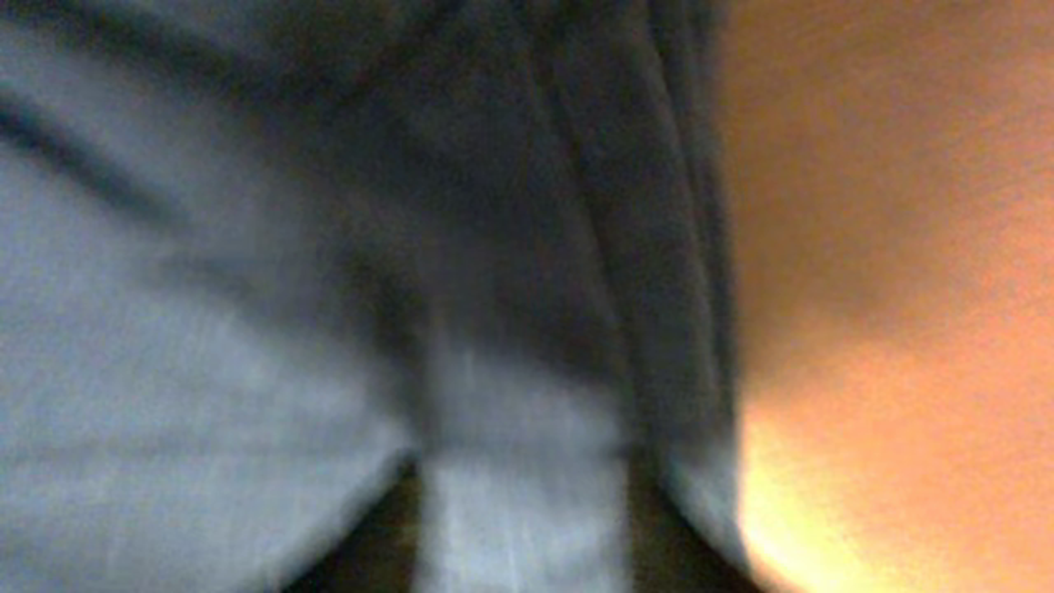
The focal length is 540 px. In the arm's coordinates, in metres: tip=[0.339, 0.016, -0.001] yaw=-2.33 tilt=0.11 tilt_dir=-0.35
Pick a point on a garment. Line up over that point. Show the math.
Garment: pixel (364, 257)
Spot straight below the gripper: (524, 450)
Gap right in the picture ≈ -0.028 m
Gap up in the picture ≈ 0.040 m
Picture right, in the arm's axes = (cos(yaw), sin(yaw)) = (cos(-2.33), sin(-2.33)) = (-0.688, -0.725)
Picture up, in the arm's axes = (-sin(yaw), cos(yaw)) = (0.725, -0.688)
Move = gap right * picture right + gap up * picture up = -0.028 * (-0.688, -0.725) + 0.040 * (0.725, -0.688) = (0.048, -0.007) m
Target = tip + move = (0.339, 0.016) + (0.048, -0.007) = (0.387, 0.009) m
Distance to move = sqrt(0.048^2 + (-0.007)^2) = 0.049 m
Lined up to begin with (within 0.02 m)? 0.049 >= 0.02, so no
